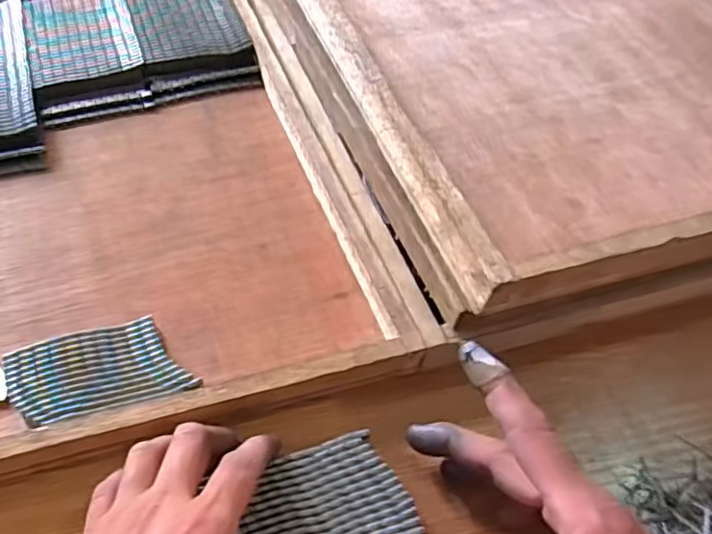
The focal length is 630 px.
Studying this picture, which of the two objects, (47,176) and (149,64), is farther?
(149,64)

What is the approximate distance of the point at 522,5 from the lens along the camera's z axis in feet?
1.51

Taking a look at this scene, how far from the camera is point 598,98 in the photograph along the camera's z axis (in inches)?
16.22

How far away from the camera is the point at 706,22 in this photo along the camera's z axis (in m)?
0.47

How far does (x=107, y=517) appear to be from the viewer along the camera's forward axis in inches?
9.87

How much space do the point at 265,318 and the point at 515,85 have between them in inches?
8.07

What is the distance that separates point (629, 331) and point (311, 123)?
227mm

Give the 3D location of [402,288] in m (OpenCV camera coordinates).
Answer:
(0.022, 0.012, 0.360)

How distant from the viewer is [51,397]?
29.6 centimetres

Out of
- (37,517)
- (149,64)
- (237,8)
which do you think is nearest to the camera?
(37,517)

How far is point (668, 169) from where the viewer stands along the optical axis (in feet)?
1.26

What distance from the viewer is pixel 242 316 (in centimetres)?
35.8

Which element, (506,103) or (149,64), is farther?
(149,64)

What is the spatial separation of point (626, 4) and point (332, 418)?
34.3 cm

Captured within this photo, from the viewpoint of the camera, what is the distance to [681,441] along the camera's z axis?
36.4 centimetres

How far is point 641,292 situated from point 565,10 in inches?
7.93

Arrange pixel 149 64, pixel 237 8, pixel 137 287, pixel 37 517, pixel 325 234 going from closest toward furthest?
1. pixel 37 517
2. pixel 137 287
3. pixel 325 234
4. pixel 149 64
5. pixel 237 8

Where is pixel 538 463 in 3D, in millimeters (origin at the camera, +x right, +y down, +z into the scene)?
(67, 76, 266)

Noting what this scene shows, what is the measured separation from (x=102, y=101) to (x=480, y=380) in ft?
1.08

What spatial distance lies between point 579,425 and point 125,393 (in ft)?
0.76

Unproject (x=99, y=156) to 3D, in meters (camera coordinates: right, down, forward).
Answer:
(-0.179, -0.078, 0.417)

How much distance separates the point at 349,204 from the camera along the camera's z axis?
0.39 metres

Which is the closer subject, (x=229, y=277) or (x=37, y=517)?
(x=37, y=517)
